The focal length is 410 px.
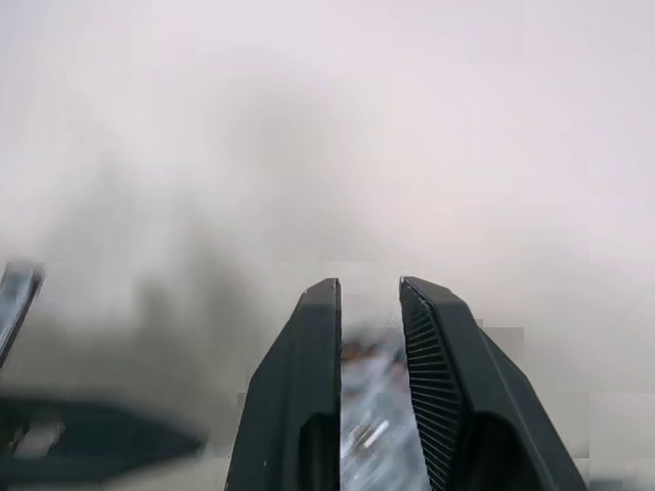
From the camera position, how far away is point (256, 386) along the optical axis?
66 mm

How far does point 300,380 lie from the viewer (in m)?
0.06

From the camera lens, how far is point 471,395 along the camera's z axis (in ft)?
0.20

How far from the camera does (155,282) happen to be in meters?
0.22

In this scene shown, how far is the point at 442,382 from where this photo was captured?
6.7cm

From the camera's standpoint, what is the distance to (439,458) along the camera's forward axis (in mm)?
70

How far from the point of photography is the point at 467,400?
0.06 m

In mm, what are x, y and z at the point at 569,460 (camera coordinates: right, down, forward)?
(35, 31, 58)

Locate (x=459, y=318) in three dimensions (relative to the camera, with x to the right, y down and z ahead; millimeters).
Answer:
(24, 13, 73)

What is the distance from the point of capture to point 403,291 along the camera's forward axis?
0.10 metres

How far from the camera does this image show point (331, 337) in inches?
2.76
